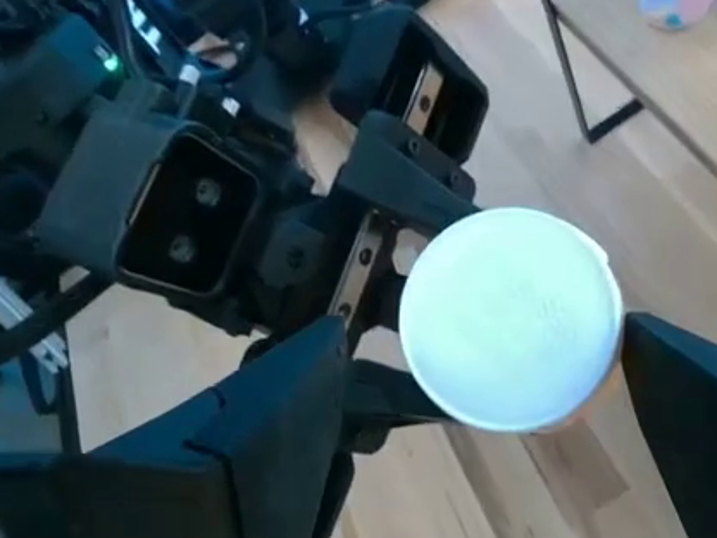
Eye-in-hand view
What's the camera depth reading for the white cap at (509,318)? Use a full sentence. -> From the lens, the white cap at (509,318) is about 109 mm away.
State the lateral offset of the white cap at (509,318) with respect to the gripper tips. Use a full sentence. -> The lateral offset of the white cap at (509,318) from the gripper fingertips is 3 mm right.
